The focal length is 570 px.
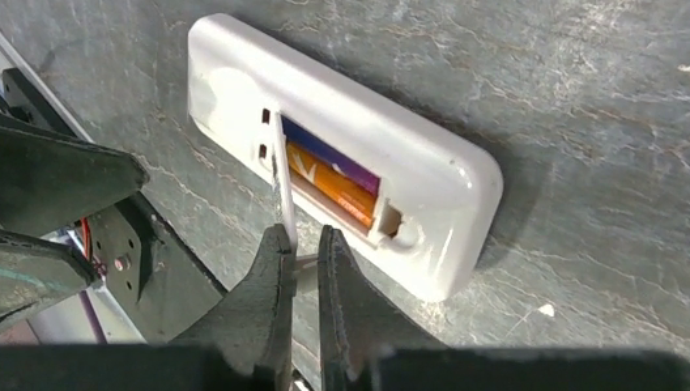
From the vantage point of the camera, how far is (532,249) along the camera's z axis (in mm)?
158

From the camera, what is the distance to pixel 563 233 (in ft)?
0.49

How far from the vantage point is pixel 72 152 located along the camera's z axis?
0.20 m

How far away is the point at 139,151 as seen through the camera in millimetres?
307

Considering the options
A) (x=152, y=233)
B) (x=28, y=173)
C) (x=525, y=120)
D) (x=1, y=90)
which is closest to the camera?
(x=525, y=120)

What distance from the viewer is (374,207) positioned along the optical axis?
16.4cm

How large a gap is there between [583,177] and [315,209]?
8.0 cm

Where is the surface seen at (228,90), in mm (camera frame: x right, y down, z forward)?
(-41, -37, 195)

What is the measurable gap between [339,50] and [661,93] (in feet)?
0.31

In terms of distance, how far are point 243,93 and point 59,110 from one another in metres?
0.24

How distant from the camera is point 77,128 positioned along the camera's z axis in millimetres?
361

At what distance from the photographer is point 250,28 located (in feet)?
0.65

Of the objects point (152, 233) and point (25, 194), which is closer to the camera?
point (25, 194)

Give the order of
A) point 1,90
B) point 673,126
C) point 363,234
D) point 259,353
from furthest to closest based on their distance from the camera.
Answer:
point 1,90 → point 363,234 → point 673,126 → point 259,353

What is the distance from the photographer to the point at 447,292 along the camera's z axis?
0.16 meters

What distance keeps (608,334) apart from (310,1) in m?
0.13

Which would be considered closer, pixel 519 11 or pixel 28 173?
pixel 519 11

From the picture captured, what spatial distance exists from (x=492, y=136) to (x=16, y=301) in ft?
0.48

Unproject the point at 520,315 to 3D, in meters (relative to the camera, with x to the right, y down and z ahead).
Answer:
(0.051, 0.035, 0.169)

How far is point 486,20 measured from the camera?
144 millimetres

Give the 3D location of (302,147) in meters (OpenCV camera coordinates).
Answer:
(-0.014, -0.016, 0.179)

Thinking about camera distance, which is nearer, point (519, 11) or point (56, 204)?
point (519, 11)

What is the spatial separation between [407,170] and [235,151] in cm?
7.9
